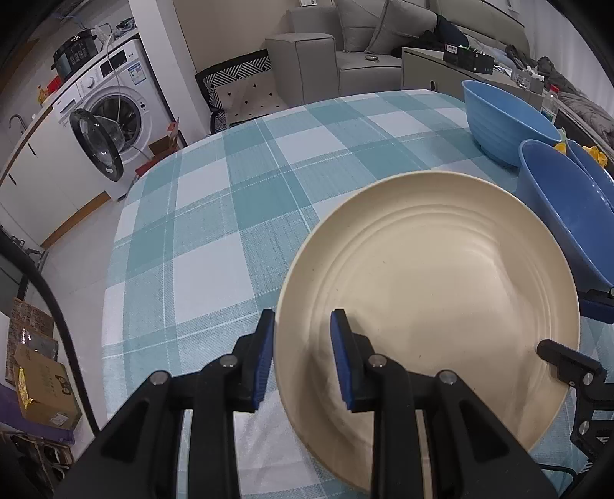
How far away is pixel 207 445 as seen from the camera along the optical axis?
1.54 inches

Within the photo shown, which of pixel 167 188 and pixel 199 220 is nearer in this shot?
pixel 199 220

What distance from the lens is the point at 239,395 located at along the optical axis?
65 mm

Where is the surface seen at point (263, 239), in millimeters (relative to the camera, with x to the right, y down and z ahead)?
(-37, -14, 210)

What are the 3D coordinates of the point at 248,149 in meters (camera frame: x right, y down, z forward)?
(-0.080, -0.150, 0.304)

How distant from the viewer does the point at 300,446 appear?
11.3 cm

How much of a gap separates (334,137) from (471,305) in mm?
264

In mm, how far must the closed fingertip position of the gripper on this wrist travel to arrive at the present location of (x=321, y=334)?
15

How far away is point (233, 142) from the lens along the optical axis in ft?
1.061

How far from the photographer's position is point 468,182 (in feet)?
0.422

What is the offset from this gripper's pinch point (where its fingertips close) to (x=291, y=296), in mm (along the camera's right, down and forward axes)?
(-7, -13, -7)

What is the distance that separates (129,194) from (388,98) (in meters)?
0.500

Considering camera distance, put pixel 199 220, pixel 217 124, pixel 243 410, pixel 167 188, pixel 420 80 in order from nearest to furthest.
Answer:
1. pixel 243 410
2. pixel 199 220
3. pixel 167 188
4. pixel 420 80
5. pixel 217 124

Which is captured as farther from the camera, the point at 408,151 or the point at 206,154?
the point at 206,154

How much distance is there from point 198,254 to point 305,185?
0.428 feet

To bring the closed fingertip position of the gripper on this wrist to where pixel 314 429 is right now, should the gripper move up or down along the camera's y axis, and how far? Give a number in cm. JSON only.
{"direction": "down", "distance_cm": 4.6}

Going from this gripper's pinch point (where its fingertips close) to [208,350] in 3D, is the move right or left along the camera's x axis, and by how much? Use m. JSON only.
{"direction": "left", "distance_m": 0.074}

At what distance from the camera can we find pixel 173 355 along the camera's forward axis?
0.521 ft

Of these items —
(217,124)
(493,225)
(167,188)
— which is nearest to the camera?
(493,225)

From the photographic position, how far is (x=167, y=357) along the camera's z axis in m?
0.158

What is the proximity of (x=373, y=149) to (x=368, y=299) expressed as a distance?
209 millimetres

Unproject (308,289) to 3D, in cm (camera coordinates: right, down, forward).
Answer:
(0.2, 2.0, 13.3)

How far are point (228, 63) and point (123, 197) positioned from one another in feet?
3.754

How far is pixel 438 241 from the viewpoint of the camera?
0.485 ft

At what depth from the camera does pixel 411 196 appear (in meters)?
0.147

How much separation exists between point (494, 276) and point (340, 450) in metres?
0.149

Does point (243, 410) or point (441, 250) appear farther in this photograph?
point (441, 250)
